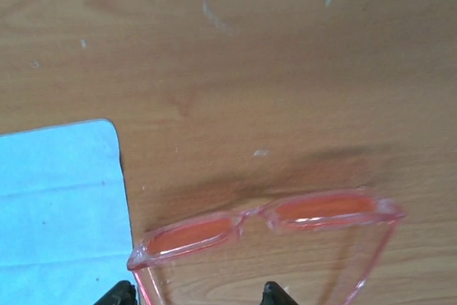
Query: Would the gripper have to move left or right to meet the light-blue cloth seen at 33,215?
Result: I'm going with left.
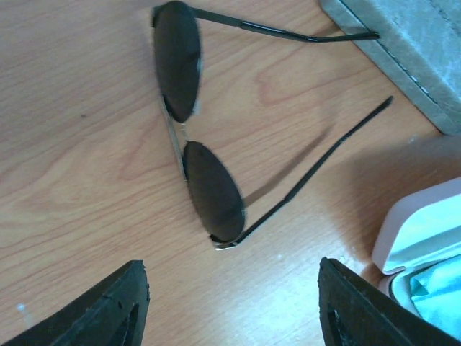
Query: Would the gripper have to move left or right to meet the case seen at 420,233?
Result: I'm going with right.
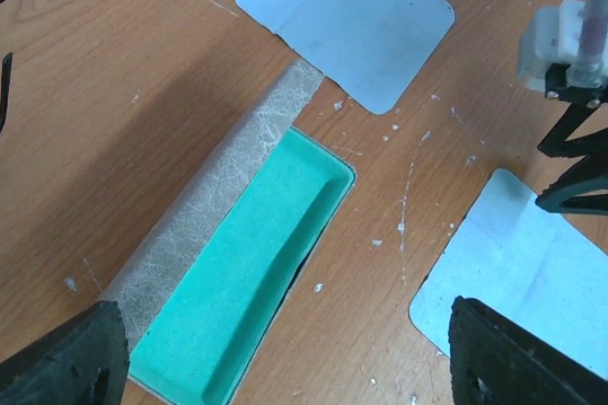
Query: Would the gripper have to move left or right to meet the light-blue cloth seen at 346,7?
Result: I'm going with right.
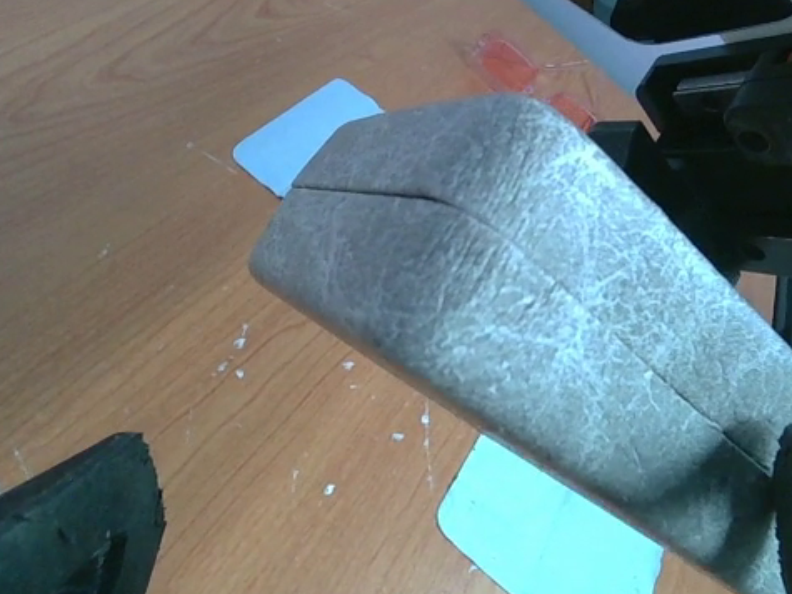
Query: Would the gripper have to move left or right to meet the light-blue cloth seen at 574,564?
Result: I'm going with right.
